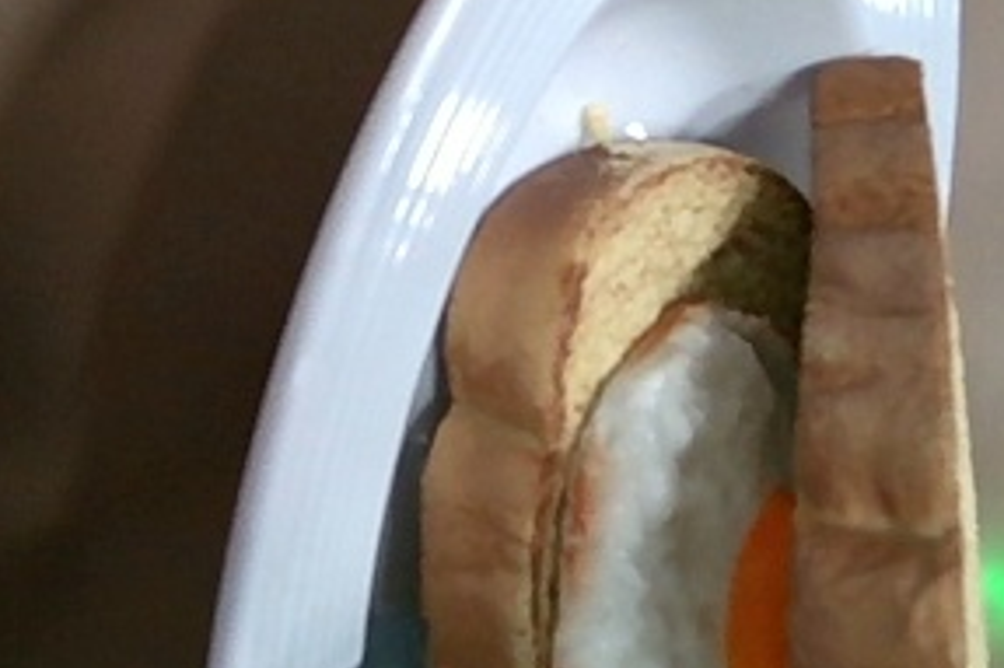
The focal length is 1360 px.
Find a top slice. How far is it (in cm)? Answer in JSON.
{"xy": [897, 494], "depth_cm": 16.9}
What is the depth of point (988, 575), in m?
0.54
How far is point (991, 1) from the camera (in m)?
0.41
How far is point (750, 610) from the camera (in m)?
0.19
